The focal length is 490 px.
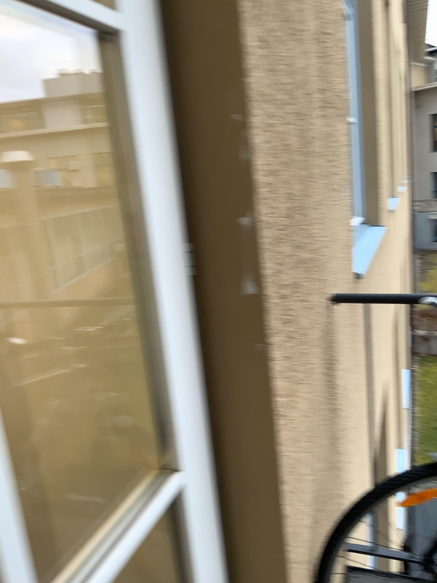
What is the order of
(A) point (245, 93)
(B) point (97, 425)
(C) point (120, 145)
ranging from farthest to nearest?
(B) point (97, 425) > (A) point (245, 93) > (C) point (120, 145)

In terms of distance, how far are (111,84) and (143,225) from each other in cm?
23

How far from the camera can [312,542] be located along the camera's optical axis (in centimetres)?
140

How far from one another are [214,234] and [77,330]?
20.2 inches

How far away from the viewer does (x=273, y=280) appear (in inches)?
39.3

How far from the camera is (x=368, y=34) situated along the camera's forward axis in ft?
12.4

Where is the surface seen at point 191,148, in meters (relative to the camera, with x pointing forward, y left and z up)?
(0.92, 0.05, 0.26)

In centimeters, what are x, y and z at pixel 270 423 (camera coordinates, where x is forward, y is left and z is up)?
(100, -11, -29)

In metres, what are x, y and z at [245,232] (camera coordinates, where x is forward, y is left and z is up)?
(0.94, -0.05, 0.10)

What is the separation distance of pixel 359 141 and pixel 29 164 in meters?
3.15

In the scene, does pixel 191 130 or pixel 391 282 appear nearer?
pixel 191 130

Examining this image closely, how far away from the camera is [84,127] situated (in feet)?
3.64

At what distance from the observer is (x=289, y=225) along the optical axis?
1.05 meters

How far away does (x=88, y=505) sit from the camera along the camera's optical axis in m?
1.34

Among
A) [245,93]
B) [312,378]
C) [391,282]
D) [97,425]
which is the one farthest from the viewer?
[391,282]

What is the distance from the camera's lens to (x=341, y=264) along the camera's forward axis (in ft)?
6.68

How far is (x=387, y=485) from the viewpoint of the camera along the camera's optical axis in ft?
4.02

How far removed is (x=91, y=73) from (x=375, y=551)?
4.78ft

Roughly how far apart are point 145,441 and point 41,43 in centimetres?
96

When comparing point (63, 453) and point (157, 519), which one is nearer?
point (157, 519)

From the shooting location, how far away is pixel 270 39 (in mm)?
1095

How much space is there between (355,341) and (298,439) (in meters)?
1.00

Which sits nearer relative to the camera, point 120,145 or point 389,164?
point 120,145
